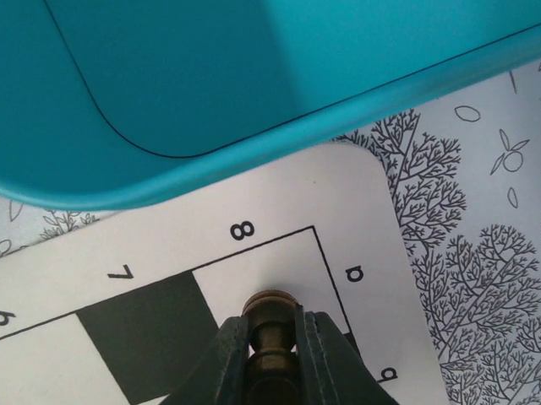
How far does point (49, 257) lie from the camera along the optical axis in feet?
0.328

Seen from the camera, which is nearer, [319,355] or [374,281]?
[319,355]

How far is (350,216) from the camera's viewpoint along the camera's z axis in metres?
0.101

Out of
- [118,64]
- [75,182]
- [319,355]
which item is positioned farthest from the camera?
[118,64]

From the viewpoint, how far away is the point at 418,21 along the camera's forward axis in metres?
0.089

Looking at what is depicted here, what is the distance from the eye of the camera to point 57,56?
0.081 metres

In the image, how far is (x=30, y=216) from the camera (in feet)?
0.323

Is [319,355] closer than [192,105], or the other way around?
[319,355]

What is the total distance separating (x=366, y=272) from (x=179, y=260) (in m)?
0.054

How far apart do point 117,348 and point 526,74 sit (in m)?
0.138

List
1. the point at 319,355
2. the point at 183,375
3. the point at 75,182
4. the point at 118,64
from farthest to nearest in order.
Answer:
the point at 183,375, the point at 118,64, the point at 319,355, the point at 75,182

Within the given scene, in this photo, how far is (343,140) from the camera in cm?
9.6

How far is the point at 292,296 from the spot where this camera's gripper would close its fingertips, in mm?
13

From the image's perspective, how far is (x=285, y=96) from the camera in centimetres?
9.2

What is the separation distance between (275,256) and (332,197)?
0.023 metres

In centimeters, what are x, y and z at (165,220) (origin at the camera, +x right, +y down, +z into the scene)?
(-2.9, 0.5, 9.9)

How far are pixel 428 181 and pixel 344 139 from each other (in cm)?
2.7

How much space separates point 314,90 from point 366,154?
0.022 m

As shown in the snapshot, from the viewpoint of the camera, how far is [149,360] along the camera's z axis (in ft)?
0.361

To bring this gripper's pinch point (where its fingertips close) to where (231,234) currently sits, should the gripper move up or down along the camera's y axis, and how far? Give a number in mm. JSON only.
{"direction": "up", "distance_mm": 26}

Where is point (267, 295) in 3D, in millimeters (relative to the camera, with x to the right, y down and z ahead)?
(-1, 26, 102)

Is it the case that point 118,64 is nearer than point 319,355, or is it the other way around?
point 319,355

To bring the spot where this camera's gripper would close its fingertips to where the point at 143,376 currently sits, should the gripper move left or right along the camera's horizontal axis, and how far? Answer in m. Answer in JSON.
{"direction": "left", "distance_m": 0.042}

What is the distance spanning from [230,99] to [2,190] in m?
0.062

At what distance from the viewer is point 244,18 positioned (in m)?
0.087

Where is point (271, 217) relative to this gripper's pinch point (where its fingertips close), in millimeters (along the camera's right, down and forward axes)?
(-2, -31, 5)

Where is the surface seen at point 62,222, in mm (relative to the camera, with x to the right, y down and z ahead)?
(-57, 5, 100)
